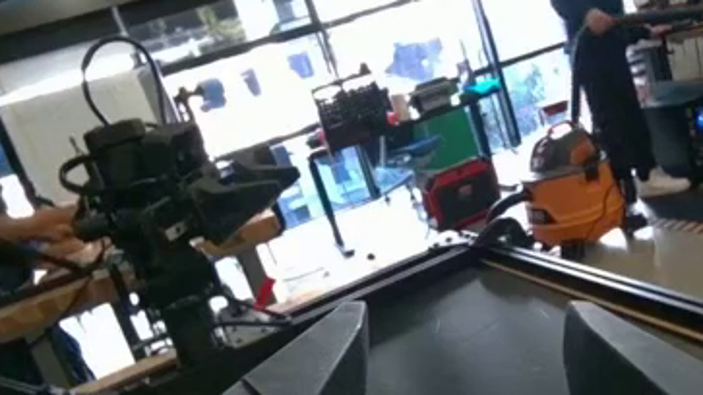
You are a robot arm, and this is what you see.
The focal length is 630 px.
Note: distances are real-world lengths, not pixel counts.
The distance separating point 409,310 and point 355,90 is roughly 3.57m.
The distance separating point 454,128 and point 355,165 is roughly 0.79m.
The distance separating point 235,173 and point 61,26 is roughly 4.12m.
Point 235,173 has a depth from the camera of 0.58m.
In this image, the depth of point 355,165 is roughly 4.35m.
